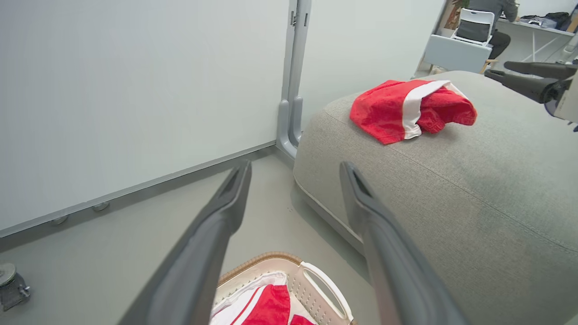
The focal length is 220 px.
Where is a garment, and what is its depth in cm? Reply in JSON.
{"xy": [402, 107], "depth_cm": 39.0}
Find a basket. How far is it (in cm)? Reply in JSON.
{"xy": [276, 261], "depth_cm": 43.9}
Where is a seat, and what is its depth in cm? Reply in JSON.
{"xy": [474, 185], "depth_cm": 34.3}
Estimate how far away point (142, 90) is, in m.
0.51
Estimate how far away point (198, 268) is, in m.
0.06
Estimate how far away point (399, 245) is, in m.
0.07
